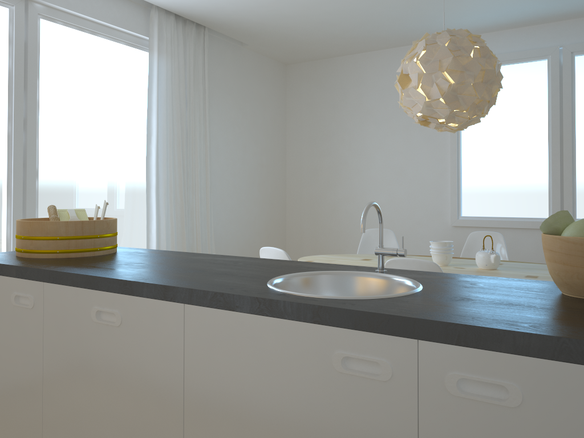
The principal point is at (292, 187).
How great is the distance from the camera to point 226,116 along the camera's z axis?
4.93 meters

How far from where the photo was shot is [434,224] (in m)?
4.94

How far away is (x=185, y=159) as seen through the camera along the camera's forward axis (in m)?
4.29

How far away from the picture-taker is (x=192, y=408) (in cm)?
125

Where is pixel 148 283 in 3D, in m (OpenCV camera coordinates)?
(-0.38, 0.26, 1.34)

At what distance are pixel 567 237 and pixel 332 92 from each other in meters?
4.57

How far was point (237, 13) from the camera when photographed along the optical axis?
13.8ft

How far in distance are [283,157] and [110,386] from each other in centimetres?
449

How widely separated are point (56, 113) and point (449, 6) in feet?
10.1

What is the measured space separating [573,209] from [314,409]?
399 cm

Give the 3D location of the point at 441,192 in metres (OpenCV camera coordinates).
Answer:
(1.45, 0.05, 4.90)

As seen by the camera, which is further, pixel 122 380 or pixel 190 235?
pixel 190 235

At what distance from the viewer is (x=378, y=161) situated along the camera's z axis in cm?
525

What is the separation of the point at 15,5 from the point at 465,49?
281 centimetres

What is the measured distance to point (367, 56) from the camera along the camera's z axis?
17.5 ft

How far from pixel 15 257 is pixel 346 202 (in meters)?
3.90

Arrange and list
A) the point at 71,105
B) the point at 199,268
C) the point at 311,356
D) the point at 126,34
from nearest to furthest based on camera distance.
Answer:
the point at 311,356, the point at 199,268, the point at 71,105, the point at 126,34

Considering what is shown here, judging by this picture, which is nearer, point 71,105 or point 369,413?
point 369,413

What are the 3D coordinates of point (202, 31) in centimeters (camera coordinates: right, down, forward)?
(-81, -141, 456)

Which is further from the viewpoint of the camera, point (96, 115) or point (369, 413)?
point (96, 115)

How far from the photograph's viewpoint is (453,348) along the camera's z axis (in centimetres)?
92

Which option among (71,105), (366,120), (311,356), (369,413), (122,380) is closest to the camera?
(369,413)

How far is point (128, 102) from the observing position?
403 centimetres
